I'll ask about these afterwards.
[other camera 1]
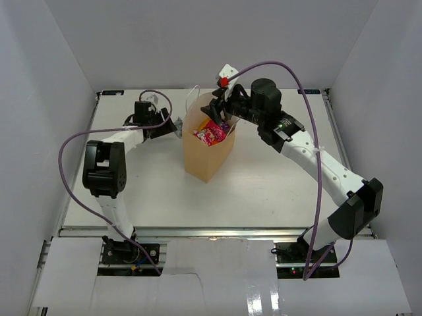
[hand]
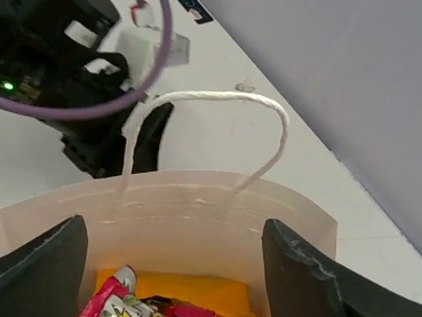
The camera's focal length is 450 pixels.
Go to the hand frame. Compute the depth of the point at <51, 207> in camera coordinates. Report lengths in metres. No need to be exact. approx. 0.25 m
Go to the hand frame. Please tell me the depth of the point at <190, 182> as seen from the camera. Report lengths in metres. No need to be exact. approx. 0.28 m
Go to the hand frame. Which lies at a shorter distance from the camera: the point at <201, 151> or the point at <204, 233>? the point at <204, 233>
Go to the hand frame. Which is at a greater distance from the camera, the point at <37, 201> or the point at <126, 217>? the point at <126, 217>
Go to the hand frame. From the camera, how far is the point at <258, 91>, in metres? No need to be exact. approx. 0.71 m
